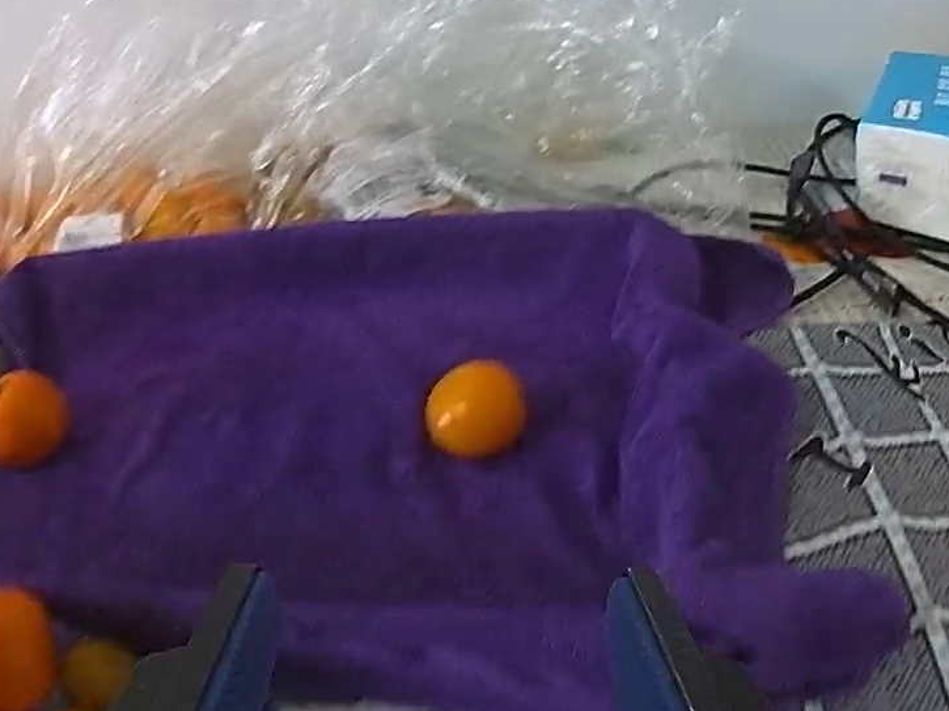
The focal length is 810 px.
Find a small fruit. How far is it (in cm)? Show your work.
Location: (475, 409)
Edge pixels: (423, 410), (528, 410)
Apparent size = 528 - 423 = 105 px
True size ≈ 3.6 cm
Depth = focal length × true size / apparent size = 810 × 3.6 / 105 = 27.8 cm
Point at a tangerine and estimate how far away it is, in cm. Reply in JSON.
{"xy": [24, 418], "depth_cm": 30.6}
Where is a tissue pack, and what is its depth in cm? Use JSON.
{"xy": [941, 149], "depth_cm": 32.7}
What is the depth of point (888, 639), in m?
0.18
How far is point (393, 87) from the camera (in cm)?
41.1
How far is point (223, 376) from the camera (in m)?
0.35
